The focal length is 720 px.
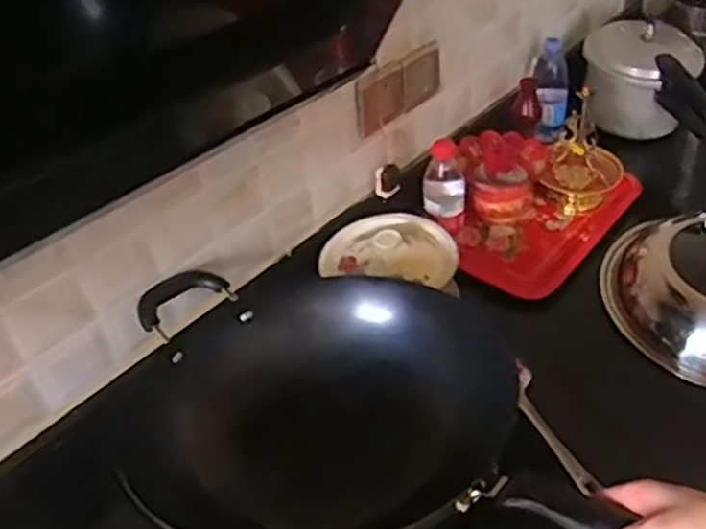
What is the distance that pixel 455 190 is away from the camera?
3.788ft

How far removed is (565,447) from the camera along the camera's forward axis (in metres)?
0.817

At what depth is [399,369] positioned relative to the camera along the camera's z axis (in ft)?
2.437

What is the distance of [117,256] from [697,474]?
64.6 centimetres

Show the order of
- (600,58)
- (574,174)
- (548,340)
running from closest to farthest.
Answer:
(548,340)
(574,174)
(600,58)

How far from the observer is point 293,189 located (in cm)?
95.7

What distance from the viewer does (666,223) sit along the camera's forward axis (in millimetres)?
1158

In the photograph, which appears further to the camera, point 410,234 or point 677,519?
point 410,234

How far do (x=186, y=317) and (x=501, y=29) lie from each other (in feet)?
2.311

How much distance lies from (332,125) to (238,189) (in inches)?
6.20

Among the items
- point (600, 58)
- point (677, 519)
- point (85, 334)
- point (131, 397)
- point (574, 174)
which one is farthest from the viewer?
point (600, 58)

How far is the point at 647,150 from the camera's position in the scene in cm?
156.4

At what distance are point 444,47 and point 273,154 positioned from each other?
0.379m

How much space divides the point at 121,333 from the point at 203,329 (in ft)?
0.275

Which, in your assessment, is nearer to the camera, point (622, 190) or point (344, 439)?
point (344, 439)

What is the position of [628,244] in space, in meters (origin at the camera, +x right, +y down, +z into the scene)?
(0.432, -0.029, 1.083)

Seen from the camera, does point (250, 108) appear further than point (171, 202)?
Yes

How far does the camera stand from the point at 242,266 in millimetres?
949

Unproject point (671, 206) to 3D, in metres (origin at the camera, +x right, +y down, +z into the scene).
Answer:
(0.759, -0.135, 1.622)

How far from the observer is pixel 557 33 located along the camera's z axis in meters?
1.301

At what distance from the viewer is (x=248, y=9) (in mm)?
1096

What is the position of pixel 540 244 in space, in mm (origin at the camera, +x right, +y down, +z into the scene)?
(299, -30, 1128)

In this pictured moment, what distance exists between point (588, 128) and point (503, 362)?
0.523 metres
